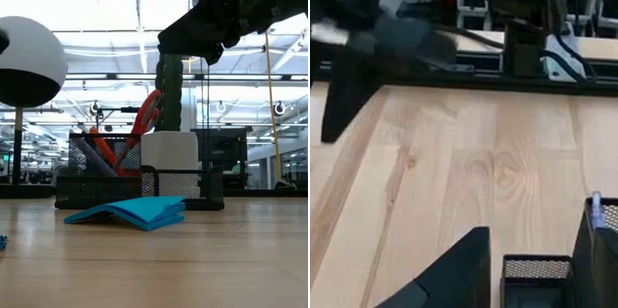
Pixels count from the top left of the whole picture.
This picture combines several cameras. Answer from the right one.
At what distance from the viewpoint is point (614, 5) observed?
80.30 inches

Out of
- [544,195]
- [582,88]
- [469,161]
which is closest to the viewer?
[544,195]

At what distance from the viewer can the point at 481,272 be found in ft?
0.268

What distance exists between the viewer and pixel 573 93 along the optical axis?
0.547m

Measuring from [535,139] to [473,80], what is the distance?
128 mm

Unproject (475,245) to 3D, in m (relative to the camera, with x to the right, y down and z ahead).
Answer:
(0.003, 0.020, 0.091)

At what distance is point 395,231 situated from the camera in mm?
374

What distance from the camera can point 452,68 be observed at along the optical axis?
0.551m

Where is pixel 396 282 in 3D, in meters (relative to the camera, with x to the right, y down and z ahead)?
(-0.053, 0.104, 0.334)

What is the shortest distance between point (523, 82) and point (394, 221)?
0.266 meters

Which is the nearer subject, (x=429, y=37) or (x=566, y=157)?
(x=429, y=37)

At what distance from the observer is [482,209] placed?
1.291 ft

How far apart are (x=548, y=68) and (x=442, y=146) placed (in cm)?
19.4

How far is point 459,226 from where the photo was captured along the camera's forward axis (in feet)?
1.243

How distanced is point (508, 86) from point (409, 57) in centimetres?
32.1

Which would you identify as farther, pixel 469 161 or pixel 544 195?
pixel 469 161

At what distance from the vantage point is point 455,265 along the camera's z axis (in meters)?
0.081

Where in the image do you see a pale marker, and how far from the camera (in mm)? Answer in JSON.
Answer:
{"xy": [596, 212], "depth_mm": 259}
